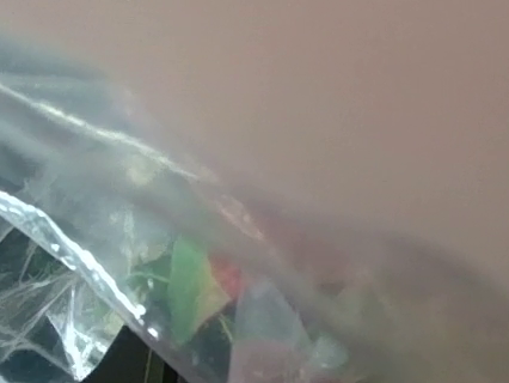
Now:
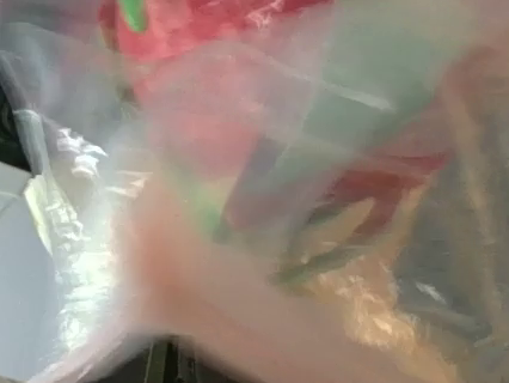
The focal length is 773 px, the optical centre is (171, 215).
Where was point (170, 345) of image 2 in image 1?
on the gripper
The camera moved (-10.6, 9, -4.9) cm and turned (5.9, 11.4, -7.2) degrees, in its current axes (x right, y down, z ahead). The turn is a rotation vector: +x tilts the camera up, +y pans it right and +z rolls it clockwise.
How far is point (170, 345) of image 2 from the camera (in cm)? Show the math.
In image 1: it moves with the camera, so can't triangulate
Depth by eye ≈ 11.2 cm
